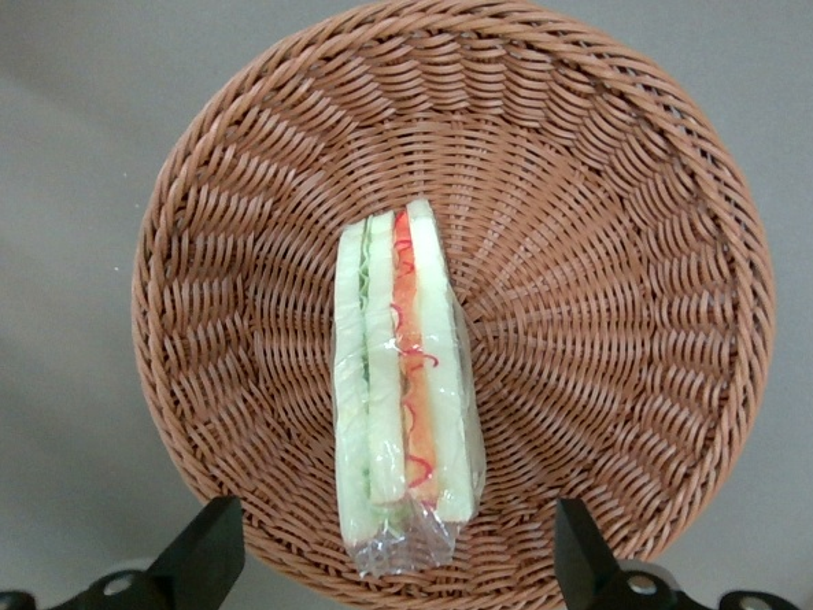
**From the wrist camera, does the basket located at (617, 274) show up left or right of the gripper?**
right

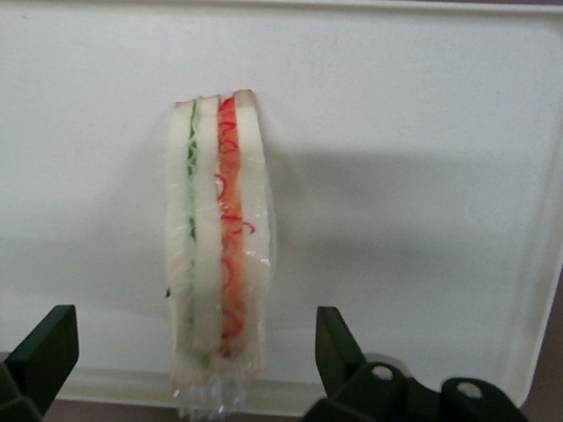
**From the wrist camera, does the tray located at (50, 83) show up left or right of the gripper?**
left

